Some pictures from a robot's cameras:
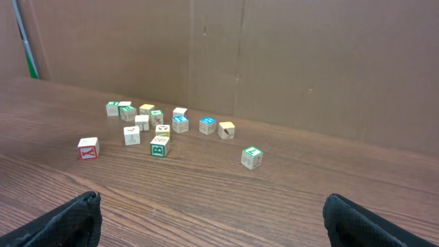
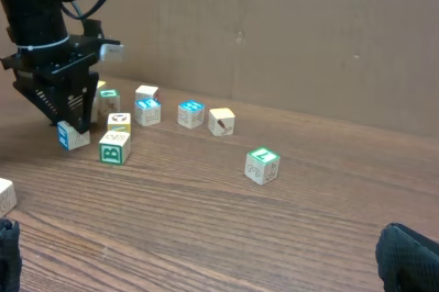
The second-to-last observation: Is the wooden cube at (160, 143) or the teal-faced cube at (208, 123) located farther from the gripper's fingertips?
the teal-faced cube
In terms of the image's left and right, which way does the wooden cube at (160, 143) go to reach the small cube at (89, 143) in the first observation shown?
left
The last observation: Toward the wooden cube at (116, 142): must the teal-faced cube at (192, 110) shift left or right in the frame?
left
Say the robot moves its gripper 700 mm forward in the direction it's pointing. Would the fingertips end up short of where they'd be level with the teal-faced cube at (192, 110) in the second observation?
no
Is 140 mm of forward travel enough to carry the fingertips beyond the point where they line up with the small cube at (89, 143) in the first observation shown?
no
